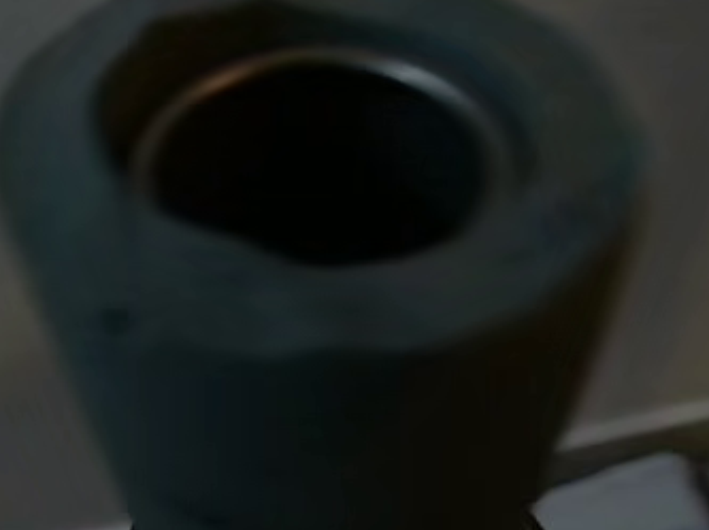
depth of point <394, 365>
Approximately 5.1 cm
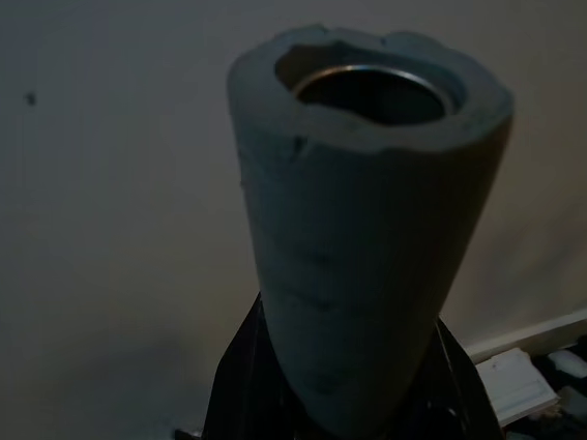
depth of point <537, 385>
Approximately 61.5 cm
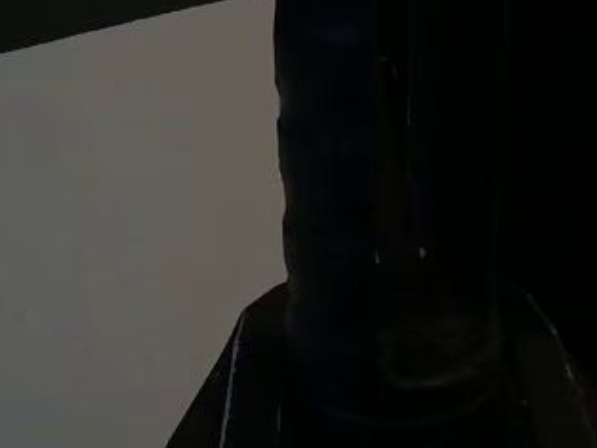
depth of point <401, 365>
Approximately 7.0 cm
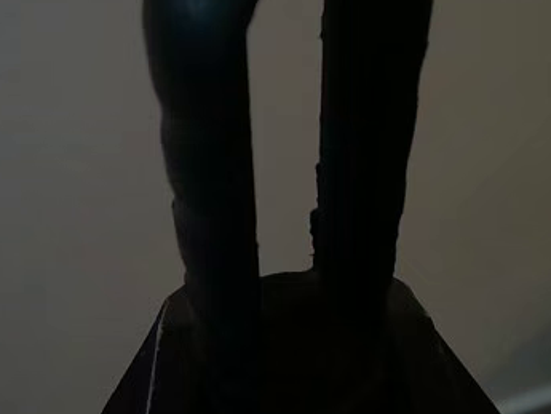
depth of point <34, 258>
Approximately 44.6 cm
